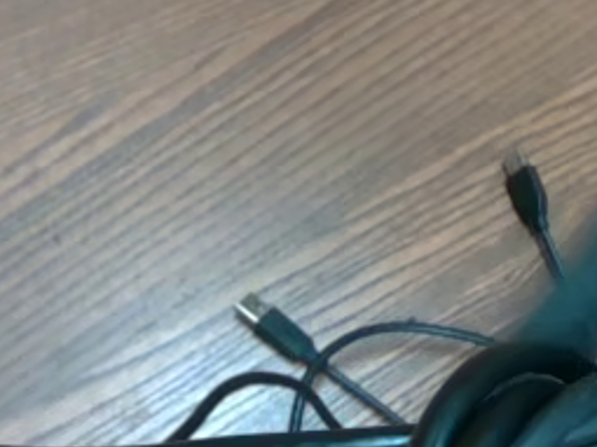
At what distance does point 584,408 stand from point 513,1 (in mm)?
430

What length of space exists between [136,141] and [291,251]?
0.314 ft

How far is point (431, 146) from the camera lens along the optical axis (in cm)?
41.6

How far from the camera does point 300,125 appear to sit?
415mm

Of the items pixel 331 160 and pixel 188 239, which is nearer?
pixel 188 239

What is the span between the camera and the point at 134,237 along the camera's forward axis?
0.376 m

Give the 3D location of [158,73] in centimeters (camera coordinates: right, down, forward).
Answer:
(-7.1, -7.7, 42.1)

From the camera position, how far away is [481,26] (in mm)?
460

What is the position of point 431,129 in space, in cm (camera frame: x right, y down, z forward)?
(7.5, -5.2, 42.1)

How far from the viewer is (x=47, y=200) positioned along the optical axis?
38.2 cm

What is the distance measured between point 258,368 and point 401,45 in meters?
0.210

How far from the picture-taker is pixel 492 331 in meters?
0.368

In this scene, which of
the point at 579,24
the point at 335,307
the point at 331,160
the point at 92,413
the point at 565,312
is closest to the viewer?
the point at 565,312

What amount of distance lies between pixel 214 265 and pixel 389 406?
4.19 inches

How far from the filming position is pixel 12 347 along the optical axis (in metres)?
0.347

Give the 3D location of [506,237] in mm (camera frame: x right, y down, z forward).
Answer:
(110, 7, 393)

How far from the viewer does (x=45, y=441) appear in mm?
329

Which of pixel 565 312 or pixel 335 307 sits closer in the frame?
pixel 565 312

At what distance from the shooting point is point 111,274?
36.7 cm

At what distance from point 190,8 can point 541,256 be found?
0.235 m

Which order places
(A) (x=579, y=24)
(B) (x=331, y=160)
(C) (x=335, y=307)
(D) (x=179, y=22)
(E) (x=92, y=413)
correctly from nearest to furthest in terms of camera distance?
(E) (x=92, y=413) < (C) (x=335, y=307) < (B) (x=331, y=160) < (D) (x=179, y=22) < (A) (x=579, y=24)

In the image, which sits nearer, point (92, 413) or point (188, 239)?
point (92, 413)

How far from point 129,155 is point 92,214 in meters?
0.036
